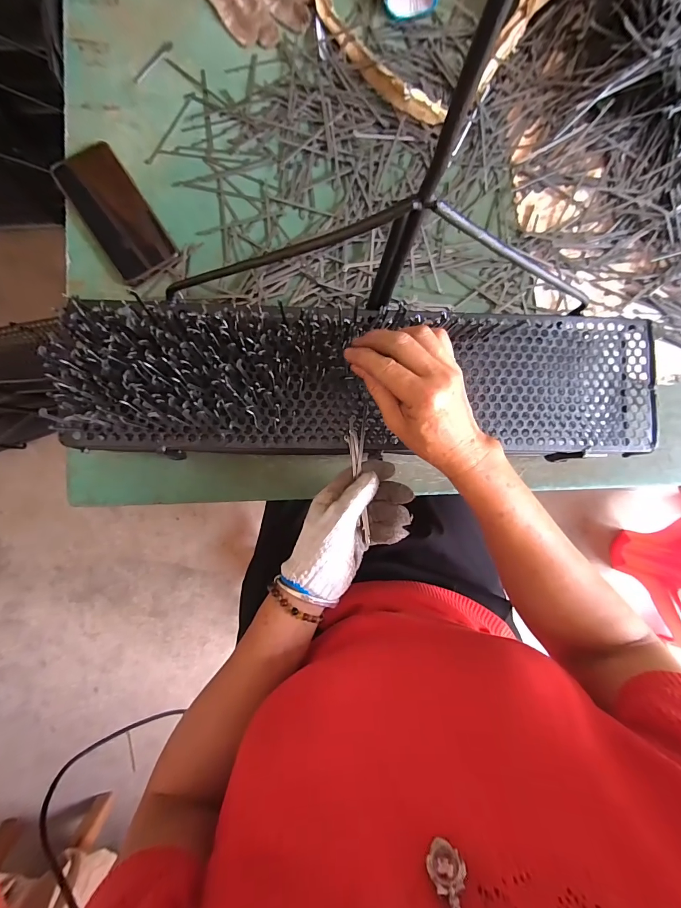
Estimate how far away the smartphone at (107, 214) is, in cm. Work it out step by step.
Edges: (76, 153), (158, 270)
True span across the line of sight ≈ 17.1 cm
Span in the image = sqrt((158 - 76)^2 + (270 - 153)^2) = 143 px
Focal length ≈ 360 px
Depth = focal length * true span / span in the image = 360 * 17.1 / 143 = 43.0 cm
